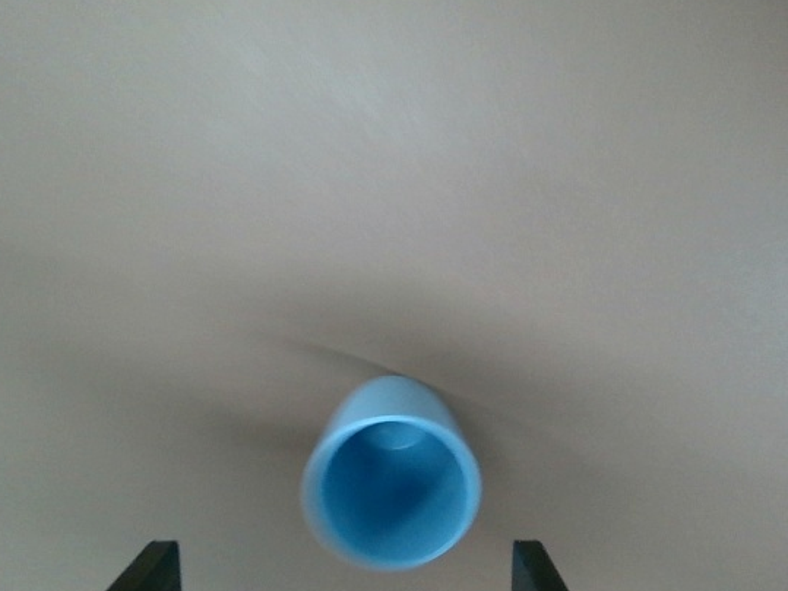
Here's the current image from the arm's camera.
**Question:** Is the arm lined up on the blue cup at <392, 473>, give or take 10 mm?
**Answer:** no

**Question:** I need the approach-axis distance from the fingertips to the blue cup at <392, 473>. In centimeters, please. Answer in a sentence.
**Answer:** The approach depth from the fingertips to the blue cup at <392, 473> is about 15.4 cm.

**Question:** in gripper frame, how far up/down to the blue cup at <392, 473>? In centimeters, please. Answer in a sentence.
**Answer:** The TCP, moving up or down in the gripper frame to center on the blue cup at <392, 473>, needs to go 2.7 cm down.

